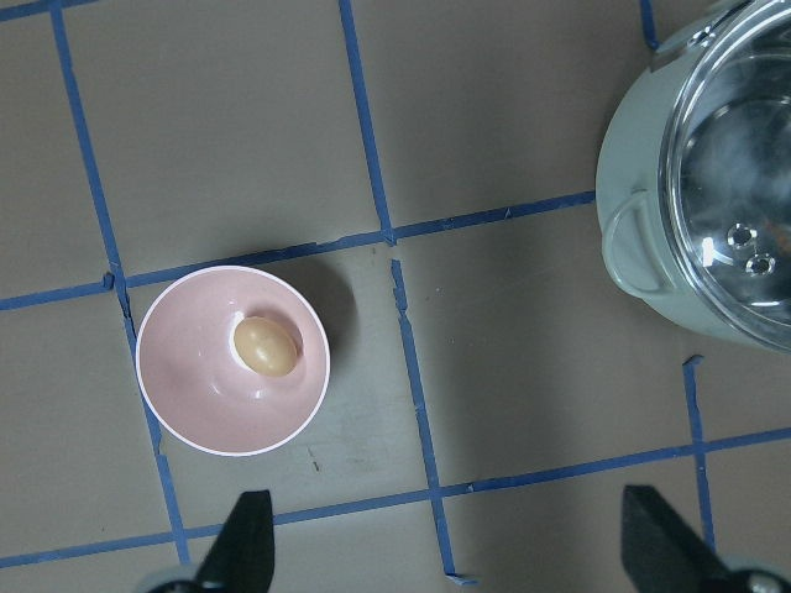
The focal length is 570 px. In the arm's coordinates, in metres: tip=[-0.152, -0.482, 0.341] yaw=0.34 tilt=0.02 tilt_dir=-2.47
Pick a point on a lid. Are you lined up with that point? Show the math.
Lid: pixel (726, 148)
Spot straight below the gripper: (420, 320)
Error right in the image ≈ 0.238 m
Error up in the image ≈ 0.138 m
Image right, in the arm's axes = (cos(yaw), sin(yaw)) = (cos(0.34), sin(0.34)) = (0.943, 0.333)
Image up, in the arm's axes = (-sin(yaw), cos(yaw)) = (-0.333, 0.943)
Move = error right × image right + error up × image up = 0.238 × (0.943, 0.333) + 0.138 × (-0.333, 0.943) = (0.178, 0.209) m
Goal = tip + move = (-0.152, -0.482) + (0.178, 0.209) = (0.026, -0.273) m
Length of the move = √(0.178² + 0.209²) = 0.275 m
Lined up (within 0.02 m)? 0.275 ≥ 0.02, so no
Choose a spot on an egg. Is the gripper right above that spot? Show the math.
Egg: pixel (265, 345)
Spot straight below the gripper: (420, 320)
Error right in the image ≈ -0.127 m
Error up in the image ≈ -0.014 m
Image right, in the arm's axes = (cos(yaw), sin(yaw)) = (cos(0.34), sin(0.34)) = (0.943, 0.333)
Image up, in the arm's axes = (-sin(yaw), cos(yaw)) = (-0.333, 0.943)
Move = error right × image right + error up × image up = -0.127 × (0.943, 0.333) + (-0.014) × (-0.333, 0.943) = (-0.115, -0.055) m
Goal = tip + move = (-0.152, -0.482) + (-0.115, -0.055) = (-0.267, -0.537) m
Length of the move = √((-0.115)² + (-0.055)²) = 0.127 m
Lined up (within 0.02 m)? 0.127 ≥ 0.02, so no
